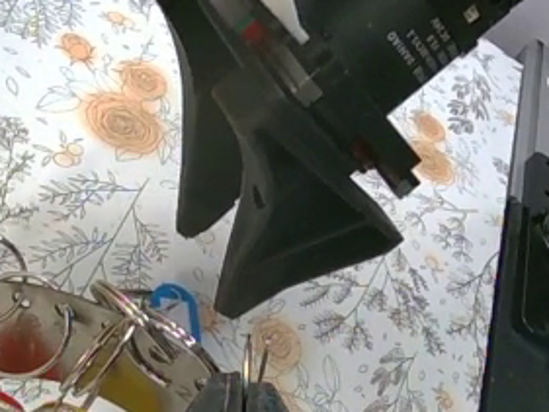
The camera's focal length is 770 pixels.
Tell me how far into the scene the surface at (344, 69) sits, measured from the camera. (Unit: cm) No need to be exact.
Around 23 centimeters
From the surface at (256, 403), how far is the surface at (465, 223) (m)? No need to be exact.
Around 0.40 meters
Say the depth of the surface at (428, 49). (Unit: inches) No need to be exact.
Around 10 inches
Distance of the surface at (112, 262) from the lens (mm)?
Around 340 millimeters
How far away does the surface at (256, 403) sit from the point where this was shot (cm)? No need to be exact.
Around 12 centimeters
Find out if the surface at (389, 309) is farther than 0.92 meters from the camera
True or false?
False
